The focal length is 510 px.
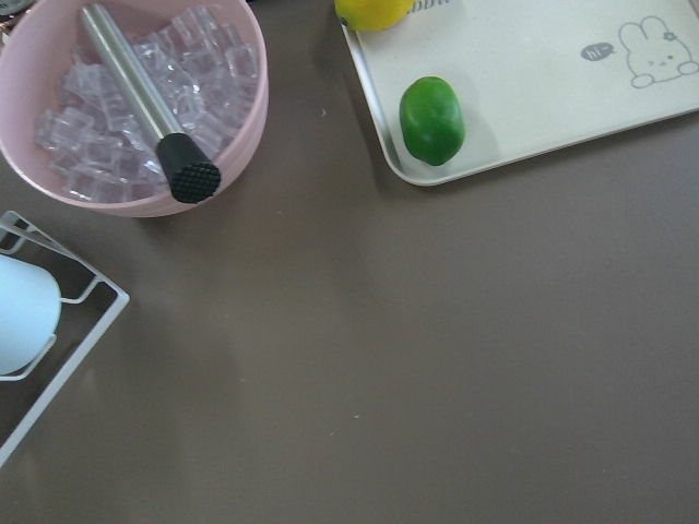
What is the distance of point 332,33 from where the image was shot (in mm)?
462

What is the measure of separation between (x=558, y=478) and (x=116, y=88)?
42.6 cm

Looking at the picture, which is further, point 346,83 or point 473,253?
point 346,83

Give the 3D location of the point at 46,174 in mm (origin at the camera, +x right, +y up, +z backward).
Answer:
(-214, 64, -357)

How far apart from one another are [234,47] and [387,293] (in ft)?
0.72

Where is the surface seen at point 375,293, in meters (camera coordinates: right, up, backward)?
(0.020, -0.022, -0.399)

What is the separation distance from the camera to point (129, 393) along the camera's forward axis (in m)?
0.40

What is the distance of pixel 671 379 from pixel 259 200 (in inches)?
13.49

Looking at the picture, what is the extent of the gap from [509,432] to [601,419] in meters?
0.07

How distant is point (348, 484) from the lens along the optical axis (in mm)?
366

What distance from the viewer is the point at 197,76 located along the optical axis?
1.261 feet

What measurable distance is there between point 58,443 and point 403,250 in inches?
12.06

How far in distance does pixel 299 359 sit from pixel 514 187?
0.724 feet

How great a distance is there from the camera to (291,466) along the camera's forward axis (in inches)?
14.64

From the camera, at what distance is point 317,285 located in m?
0.41

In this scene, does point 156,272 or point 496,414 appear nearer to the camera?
point 496,414

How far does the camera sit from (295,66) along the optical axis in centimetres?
45.6

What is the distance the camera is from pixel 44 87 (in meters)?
0.39

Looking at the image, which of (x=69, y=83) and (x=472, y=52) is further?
(x=472, y=52)

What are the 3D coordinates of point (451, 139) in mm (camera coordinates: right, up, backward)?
(77, 96, -388)

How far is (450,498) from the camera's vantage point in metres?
0.36
